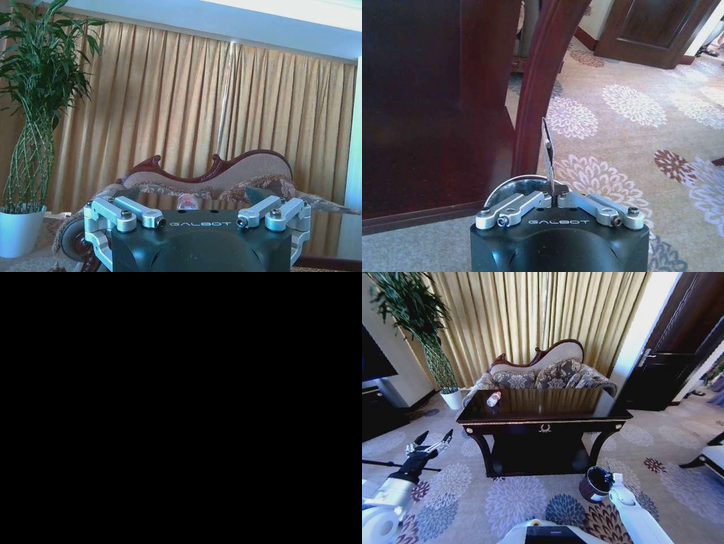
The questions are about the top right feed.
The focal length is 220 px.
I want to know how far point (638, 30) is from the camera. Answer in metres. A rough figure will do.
1.78
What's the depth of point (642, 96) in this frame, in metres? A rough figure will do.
1.51
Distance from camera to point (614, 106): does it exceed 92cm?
yep
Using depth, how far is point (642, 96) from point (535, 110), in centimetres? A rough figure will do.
124
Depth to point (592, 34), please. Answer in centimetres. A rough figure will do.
193
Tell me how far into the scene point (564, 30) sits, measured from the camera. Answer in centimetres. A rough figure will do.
39
